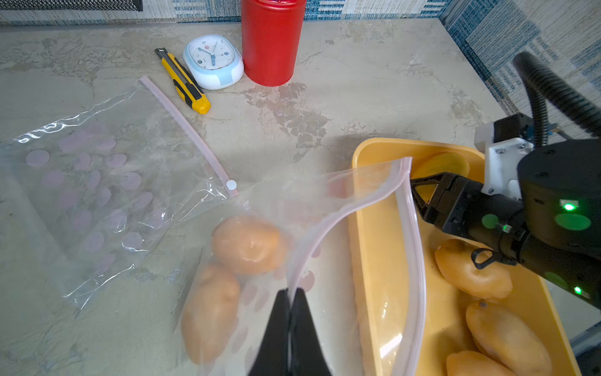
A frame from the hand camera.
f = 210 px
**Question:** What depth does the camera see the yellow tray @ [429, 147] at? Give it in centimetres. Format: JSON
**Answer:** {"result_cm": 32.2}

**Question:** Which one is deeper in the image, the spot at pixel [213, 274] or the spot at pixel [311, 61]? Format: JSON
**Answer:** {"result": "spot at pixel [311, 61]"}

**Question:** Measure the straight-line distance from the yellow tray @ [429, 147] to the spot at pixel [446, 128]. Give it in centimetres. Format: JSON
**Answer:** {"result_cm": 19.7}

**Question:** I need to know which is nearer the camera, the spot at pixel [336, 162] or the spot at pixel [434, 197]. Format: JSON
**Answer:** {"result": "spot at pixel [434, 197]"}

**Question:** Which of the spot at pixel [432, 83] and the spot at pixel [269, 324] is at the front, depth-wise? Format: JSON
**Answer:** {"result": "spot at pixel [269, 324]"}

